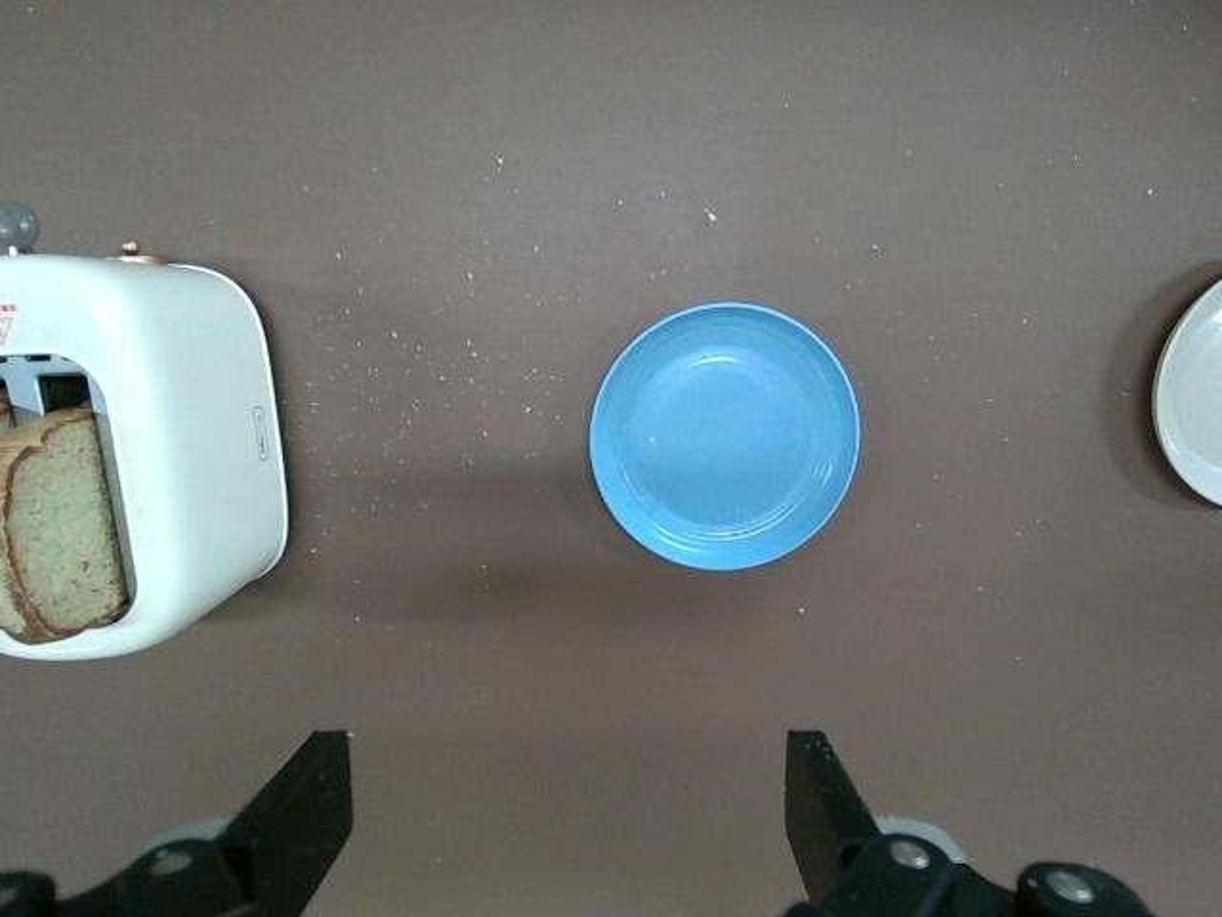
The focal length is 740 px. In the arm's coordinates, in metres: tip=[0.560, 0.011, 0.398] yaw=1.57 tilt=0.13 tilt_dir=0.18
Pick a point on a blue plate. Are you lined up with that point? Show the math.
Blue plate: at (728, 425)
Going straight down, the gripper lands at: (589, 437)
Error right in the picture ≈ 0.104 m
Error up in the picture ≈ 0.004 m
Picture right, in the arm's axes = (cos(yaw), sin(yaw)) = (cos(1.57), sin(1.57)) = (0.001, 1.000)
Picture up, in the arm's axes = (-sin(yaw), cos(yaw)) = (-1.000, 0.001)
Move = error right · picture right + error up · picture up = 0.104 · (0.001, 1.000) + 0.004 · (-1.000, 0.001) = (-0.004, 0.104) m
Goal = tip + move = (0.560, 0.011) + (-0.004, 0.104) = (0.556, 0.115) m
Length of the move = √((-0.004)² + 0.104²) = 0.104 m
Lined up (within 0.02 m)? 0.104 ≥ 0.02, so no
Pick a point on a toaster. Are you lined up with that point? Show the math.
Toaster: at (138, 335)
Going straight down, the gripper lands at: (589, 437)
Error right in the picture ≈ -0.234 m
Error up in the picture ≈ 0.086 m
Picture right, in the arm's axes = (cos(yaw), sin(yaw)) = (cos(1.57), sin(1.57)) = (0.001, 1.000)
Picture up, in the arm's axes = (-sin(yaw), cos(yaw)) = (-1.000, 0.001)
Move = error right · picture right + error up · picture up = -0.234 · (0.001, 1.000) + 0.086 · (-1.000, 0.001) = (-0.086, -0.234) m
Goal = tip + move = (0.560, 0.011) + (-0.086, -0.234) = (0.474, -0.223) m
Length of the move = √((-0.086)² + (-0.234)²) = 0.249 m
Lined up (within 0.02 m)? 0.249 ≥ 0.02, so no
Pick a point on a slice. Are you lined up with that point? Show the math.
Slice: at (62, 564)
Going straight down, the gripper lands at: (589, 437)
Error right in the picture ≈ -0.259 m
Error up in the picture ≈ -0.023 m
Picture right, in the arm's axes = (cos(yaw), sin(yaw)) = (cos(1.57), sin(1.57)) = (0.001, 1.000)
Picture up, in the arm's axes = (-sin(yaw), cos(yaw)) = (-1.000, 0.001)
Move = error right · picture right + error up · picture up = -0.259 · (0.001, 1.000) + (-0.023) · (-1.000, 0.001) = (0.023, -0.259) m
Goal = tip + move = (0.560, 0.011) + (0.023, -0.259) = (0.583, -0.248) m
Length of the move = √(0.023² + (-0.259)²) = 0.260 m
Lined up (within 0.02 m)? 0.260 ≥ 0.02, so no
